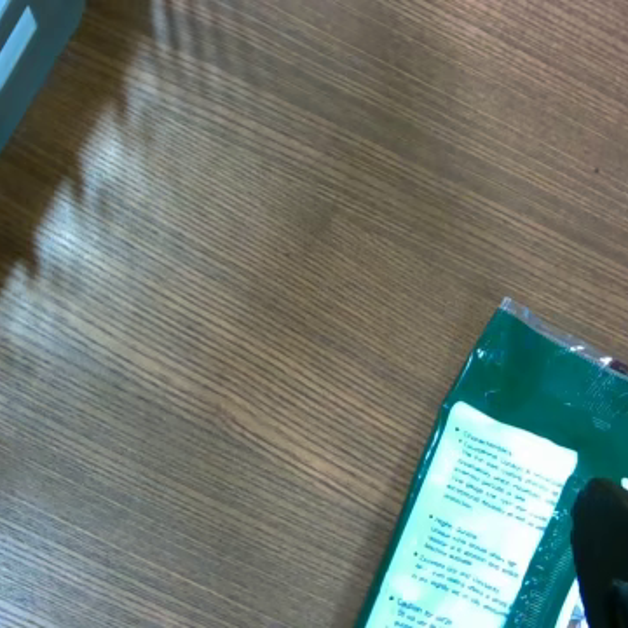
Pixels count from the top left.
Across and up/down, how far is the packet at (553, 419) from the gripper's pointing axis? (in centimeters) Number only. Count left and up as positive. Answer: -11.2, -6.6
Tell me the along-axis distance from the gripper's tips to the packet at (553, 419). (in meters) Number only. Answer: 0.116
